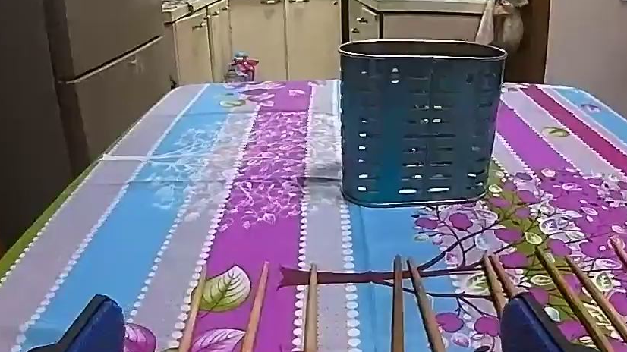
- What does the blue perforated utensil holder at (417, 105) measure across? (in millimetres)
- Around 141mm, I'd say.
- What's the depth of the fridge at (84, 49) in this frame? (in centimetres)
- Roughly 87.5cm from the viewpoint.
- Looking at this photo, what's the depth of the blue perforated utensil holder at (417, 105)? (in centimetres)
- Around 39.1cm.
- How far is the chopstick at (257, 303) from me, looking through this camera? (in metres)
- Roughly 0.312m from the viewpoint.
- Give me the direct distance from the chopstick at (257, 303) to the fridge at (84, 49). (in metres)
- 0.782m
